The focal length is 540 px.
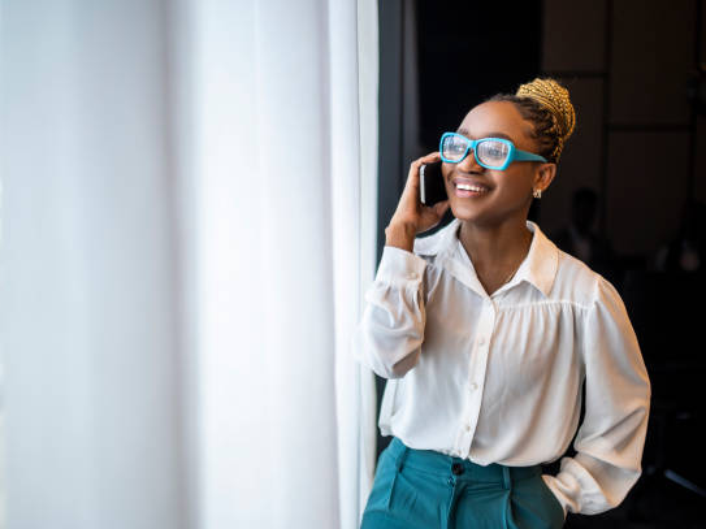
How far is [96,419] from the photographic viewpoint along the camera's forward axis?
1135mm

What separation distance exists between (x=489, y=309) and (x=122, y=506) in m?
0.88

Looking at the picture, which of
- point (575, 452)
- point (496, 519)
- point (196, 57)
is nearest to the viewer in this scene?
point (496, 519)

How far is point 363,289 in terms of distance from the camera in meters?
1.44

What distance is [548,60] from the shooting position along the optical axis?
1378 millimetres

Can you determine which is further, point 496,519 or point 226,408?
point 226,408

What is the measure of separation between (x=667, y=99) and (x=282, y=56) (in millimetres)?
996

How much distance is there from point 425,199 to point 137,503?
2.97ft

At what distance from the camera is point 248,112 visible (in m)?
1.26

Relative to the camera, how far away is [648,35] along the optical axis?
4.54 ft

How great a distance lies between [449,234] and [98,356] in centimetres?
77

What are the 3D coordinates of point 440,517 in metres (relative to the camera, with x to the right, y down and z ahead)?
(0.17, 0.48, 1.02)

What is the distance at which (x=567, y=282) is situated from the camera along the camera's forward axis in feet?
3.41

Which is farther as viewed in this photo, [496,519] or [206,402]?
[206,402]

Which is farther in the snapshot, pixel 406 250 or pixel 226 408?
pixel 226 408

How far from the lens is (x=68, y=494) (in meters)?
1.11

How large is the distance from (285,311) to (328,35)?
68 centimetres

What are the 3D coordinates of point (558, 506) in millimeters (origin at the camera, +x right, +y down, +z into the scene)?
(401, 471, 1049)

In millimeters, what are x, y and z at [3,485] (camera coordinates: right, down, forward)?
(-645, 408, 1019)

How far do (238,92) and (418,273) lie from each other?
607mm

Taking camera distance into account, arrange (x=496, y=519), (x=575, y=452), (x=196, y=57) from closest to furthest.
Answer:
(x=496, y=519), (x=196, y=57), (x=575, y=452)

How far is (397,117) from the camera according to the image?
1.42m

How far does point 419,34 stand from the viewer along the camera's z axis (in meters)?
1.39
